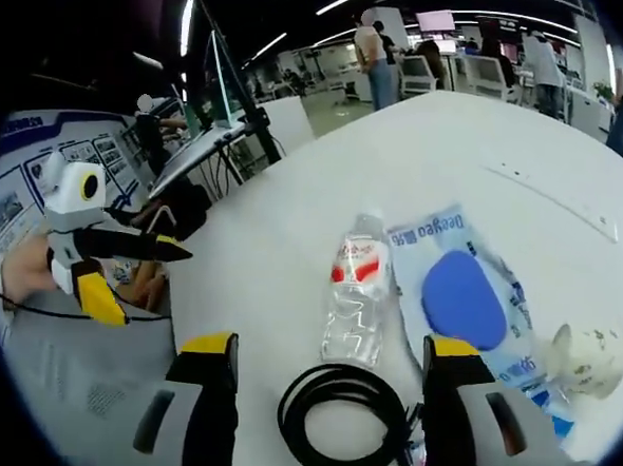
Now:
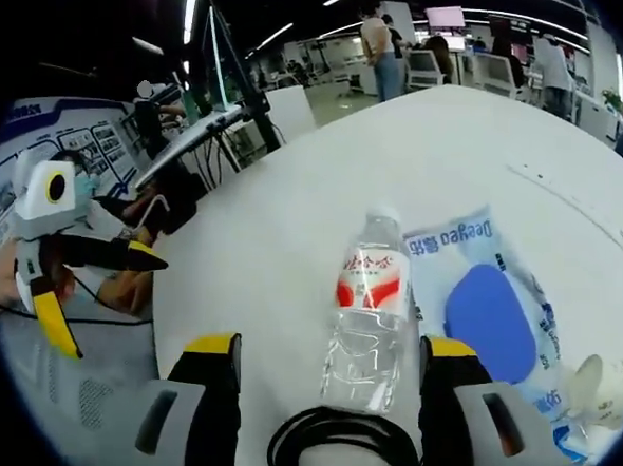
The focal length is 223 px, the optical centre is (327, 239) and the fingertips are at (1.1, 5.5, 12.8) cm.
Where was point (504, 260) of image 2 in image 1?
[474, 247]
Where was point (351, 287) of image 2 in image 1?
[342, 268]
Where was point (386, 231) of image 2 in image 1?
[372, 227]
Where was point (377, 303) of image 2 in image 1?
[361, 278]
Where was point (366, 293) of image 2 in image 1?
[353, 271]
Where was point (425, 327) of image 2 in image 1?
[405, 302]
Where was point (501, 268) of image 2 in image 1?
[472, 253]
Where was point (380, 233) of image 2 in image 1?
[366, 229]
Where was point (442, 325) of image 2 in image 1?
[420, 301]
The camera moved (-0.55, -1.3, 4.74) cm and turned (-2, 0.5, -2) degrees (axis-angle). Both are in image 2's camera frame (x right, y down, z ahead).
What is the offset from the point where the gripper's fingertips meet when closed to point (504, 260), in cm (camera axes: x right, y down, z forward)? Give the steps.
Match in image 1: (474, 247)
Lens distortion: too large to triangulate
Estimated depth ≈ 16.2 cm
Right of the camera ≈ 16.7 cm
Down from the camera ≈ 2.0 cm
Offset = (right, down, depth) − fingertips = (16.7, 2.0, 16.2) − (1.1, 5.5, 12.8) = (15.6, -3.5, 3.4) cm
Between the fingers? no
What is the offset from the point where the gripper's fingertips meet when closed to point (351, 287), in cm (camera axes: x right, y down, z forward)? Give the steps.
Match in image 1: (342, 268)
Lens distortion: small
Without the rotation = (342, 268) rotated by (2, -0.5, 2) degrees = (339, 261)
Disparity in y = 261 − 287 = -26 px
Pixels from centre = 261 − 239 = 22 px
Depth = (focal length × move down − pixels from centre × move ahead) / disparity = (223 × (-1.3) − 22 × 4.74) / (-26) = (-289.9 − 104.28) / (-26) = -394.18 / (-26) = 15.2 cm
Right of the camera = (x − centre x) × depth / focal length = (351 − 327) × 15.2 / 223 = 1.6 cm
Down from the camera = (y − centre y) × depth / focal length = (287 − 239) × 15.2 / 223 = 3.3 cm
Offset = (right, down, depth) − fingertips = (1.6, 3.3, 15.2) − (1.1, 5.5, 12.8) = (0.5, -2.2, 2.4) cm
Between the fingers? no
